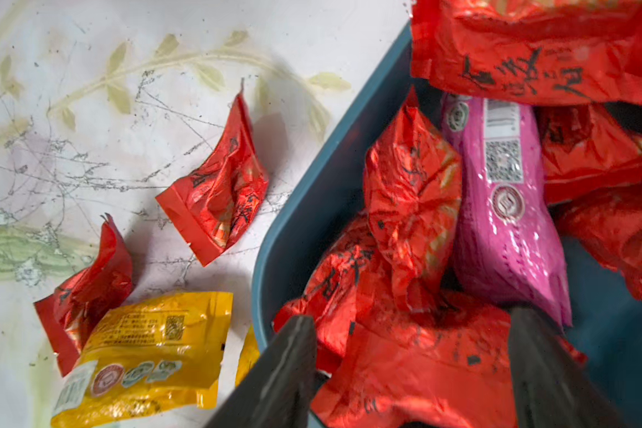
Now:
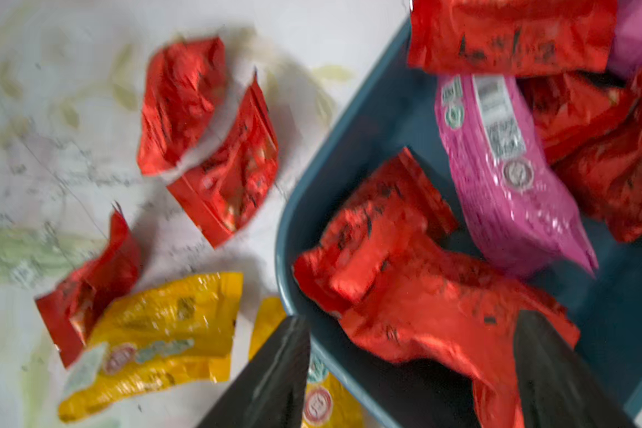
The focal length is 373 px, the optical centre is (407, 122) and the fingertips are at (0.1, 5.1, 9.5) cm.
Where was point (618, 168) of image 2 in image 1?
[637, 224]
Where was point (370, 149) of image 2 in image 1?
[364, 172]
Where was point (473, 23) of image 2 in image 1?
[479, 40]
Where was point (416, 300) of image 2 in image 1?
[391, 359]
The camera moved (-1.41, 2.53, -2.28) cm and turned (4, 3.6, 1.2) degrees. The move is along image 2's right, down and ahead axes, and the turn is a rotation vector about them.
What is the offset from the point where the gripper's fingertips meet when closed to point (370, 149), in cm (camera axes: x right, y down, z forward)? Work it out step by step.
In image 1: (364, 172)
Lens distortion: small
Without the rotation = (364, 172) rotated by (-4, -3.6, -1.2) degrees = (341, 201)
Parallax in y = 201 - 149 = 52 px
Pixels from centre = 201 - 122 = 79 px
Depth = (focal length × move down - pixels from centre × move ahead) / parallax = (373 × 2.53 - 79 × (-2.28)) / 52 = (943.69 - (-180.12)) / 52 = 1123.81 / 52 = 21.6 cm
Right of the camera = (x - centre x) × depth / focal length = (370 - 407) × 21.6 / 373 = -2.1 cm
Down from the camera = (y - centre y) × depth / focal length = (149 - 122) × 21.6 / 373 = 1.6 cm
Offset = (right, down, depth) - fingertips = (-2.1, 1.6, 21.6) - (0.1, 5.1, 9.5) = (-2.2, -3.5, 12.1) cm
Between the fingers? no
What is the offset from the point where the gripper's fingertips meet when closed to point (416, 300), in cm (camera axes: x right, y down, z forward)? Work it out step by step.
In image 1: (391, 359)
Lens distortion: small
Without the rotation = (391, 359) rotated by (-4, -3.6, -1.2) degrees = (372, 399)
Parallax in y = 399 - 300 = 99 px
Pixels from centre = 399 - 122 = 277 px
Depth = (focal length × move down - pixels from centre × move ahead) / parallax = (373 × 2.53 - 277 × (-2.28)) / 99 = (943.69 - (-631.56)) / 99 = 1575.25 / 99 = 15.9 cm
Right of the camera ≈ 0.4 cm
Down from the camera ≈ 7.1 cm
Offset = (right, down, depth) - fingertips = (0.4, 7.1, 15.9) - (0.1, 5.1, 9.5) = (0.3, 2.0, 6.4) cm
Between the fingers? no
